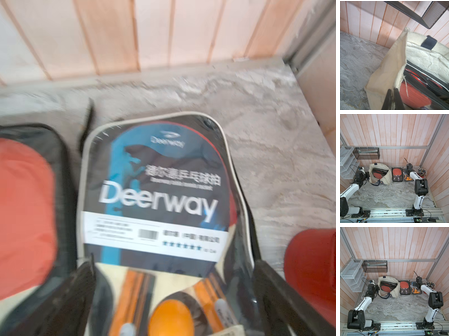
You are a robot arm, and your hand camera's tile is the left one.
Q1. Align with the Deerway-branded pack at (159,189): left or right?
A1. Left

Q2. If I'm looking through this camera, how far away is the Deerway-branded pack at (159,189)? No need to be exact.
A2. ~19 cm

